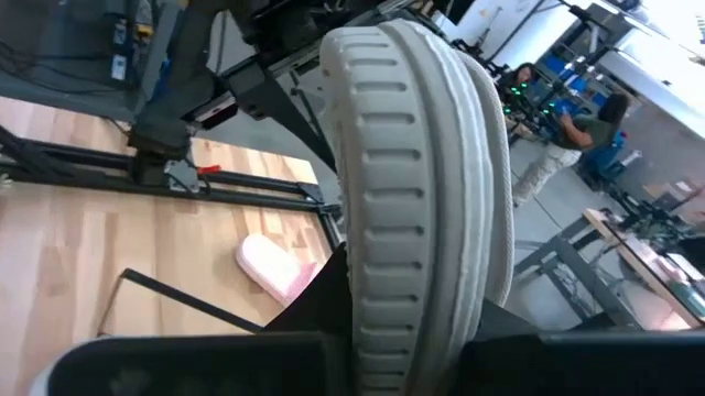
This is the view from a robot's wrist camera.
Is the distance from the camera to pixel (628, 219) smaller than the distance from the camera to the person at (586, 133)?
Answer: yes
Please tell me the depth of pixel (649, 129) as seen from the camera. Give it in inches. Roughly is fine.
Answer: Pixel (649, 129) sits about 166 inches away.
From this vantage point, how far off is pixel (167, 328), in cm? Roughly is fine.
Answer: Its depth is about 50 centimetres.
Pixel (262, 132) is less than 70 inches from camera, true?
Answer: no
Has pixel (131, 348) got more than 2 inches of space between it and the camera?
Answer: no
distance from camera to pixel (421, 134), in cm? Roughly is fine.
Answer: About 6 centimetres.
